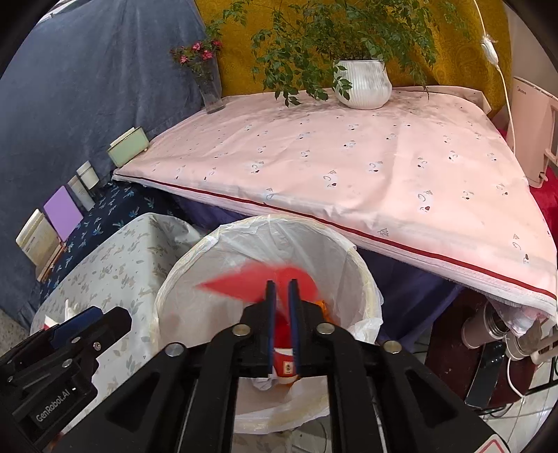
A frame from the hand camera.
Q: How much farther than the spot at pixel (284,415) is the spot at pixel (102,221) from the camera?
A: Approx. 0.456m.
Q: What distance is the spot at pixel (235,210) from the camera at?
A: Approx. 0.326m.
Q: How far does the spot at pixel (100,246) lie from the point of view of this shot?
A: Approx. 0.396m.
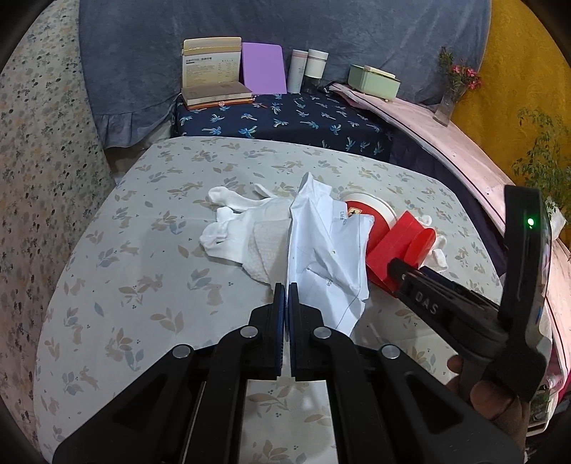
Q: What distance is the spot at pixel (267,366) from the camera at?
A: Approx. 0.064m.
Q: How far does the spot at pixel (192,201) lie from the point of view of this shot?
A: Approx. 0.265m.
